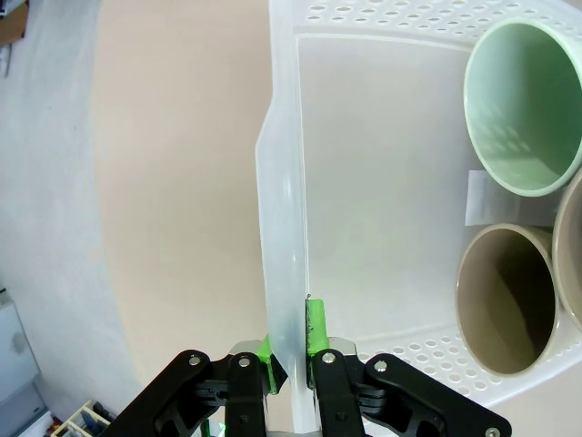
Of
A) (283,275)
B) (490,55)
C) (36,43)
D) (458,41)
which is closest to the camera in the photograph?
(283,275)

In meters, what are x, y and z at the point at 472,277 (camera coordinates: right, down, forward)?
(0.118, 0.035, 0.190)

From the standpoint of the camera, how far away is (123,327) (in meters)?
0.426

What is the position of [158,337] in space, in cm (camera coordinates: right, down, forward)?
(-17.8, 15.4, 40.4)

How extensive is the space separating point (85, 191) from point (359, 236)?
1.808m

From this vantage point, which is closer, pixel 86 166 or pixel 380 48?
pixel 380 48

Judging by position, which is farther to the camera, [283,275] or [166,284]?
[166,284]

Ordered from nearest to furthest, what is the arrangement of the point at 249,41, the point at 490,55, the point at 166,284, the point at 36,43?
the point at 490,55 → the point at 249,41 → the point at 166,284 → the point at 36,43

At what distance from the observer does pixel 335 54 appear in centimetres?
20.6

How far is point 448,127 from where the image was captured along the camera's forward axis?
0.718 ft

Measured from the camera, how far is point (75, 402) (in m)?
2.645

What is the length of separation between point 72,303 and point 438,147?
2.501 metres

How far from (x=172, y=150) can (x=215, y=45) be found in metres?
0.112

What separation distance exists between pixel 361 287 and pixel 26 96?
7.940 ft

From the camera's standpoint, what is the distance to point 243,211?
30.5 cm

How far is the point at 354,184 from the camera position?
23.1 cm

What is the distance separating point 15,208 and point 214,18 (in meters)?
2.644

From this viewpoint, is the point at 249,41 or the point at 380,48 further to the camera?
the point at 249,41

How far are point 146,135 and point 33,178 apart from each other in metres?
2.147

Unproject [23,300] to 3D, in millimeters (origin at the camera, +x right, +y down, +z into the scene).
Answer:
(-2537, 737, 2330)

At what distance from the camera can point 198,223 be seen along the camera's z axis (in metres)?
0.326

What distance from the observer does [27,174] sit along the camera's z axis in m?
1.752

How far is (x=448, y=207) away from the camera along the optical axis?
233 mm
